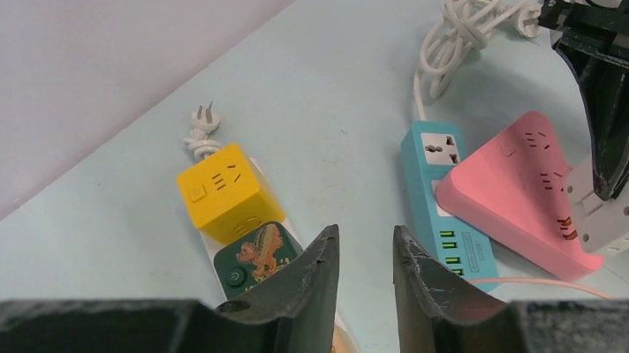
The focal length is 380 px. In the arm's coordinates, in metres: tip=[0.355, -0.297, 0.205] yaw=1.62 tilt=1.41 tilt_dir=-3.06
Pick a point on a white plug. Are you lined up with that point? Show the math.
White plug: at (617, 222)
Spot straight below the gripper: (409, 328)
Offset right in the image ≈ 0.139 m
Offset up in the image ≈ 0.040 m
Image right, in the arm's axes = (cos(yaw), sin(yaw)) = (cos(1.62), sin(1.62)) = (-0.049, 0.999)
Image up, in the arm's axes = (-sin(yaw), cos(yaw)) = (-0.999, -0.049)
Move = offset right × image right + offset up × image up = 0.139 × (-0.049, 0.999) + 0.040 × (-0.999, -0.049) = (-0.047, 0.137) m
New position = tip + move = (0.355, -0.297) + (-0.047, 0.137) = (0.308, -0.160) m
Length of the move = √((-0.047)² + 0.137²) = 0.145 m
Lined up (within 0.02 m)? 0.145 ≥ 0.02, so no
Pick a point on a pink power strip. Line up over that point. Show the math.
Pink power strip: at (500, 190)
Spot straight below the gripper: (409, 328)
Offset right in the image ≈ 0.083 m
Offset up in the image ≈ 0.093 m
Image right, in the arm's axes = (cos(yaw), sin(yaw)) = (cos(1.62), sin(1.62)) = (-0.049, 0.999)
Image up, in the arm's axes = (-sin(yaw), cos(yaw)) = (-0.999, -0.049)
Move = offset right × image right + offset up × image up = 0.083 × (-0.049, 0.999) + 0.093 × (-0.999, -0.049) = (-0.097, 0.078) m
New position = tip + move = (0.355, -0.297) + (-0.097, 0.078) = (0.258, -0.219) m
Length of the move = √((-0.097)² + 0.078²) = 0.124 m
Lined up already (within 0.02 m)? 0.124 ≥ 0.02, so no
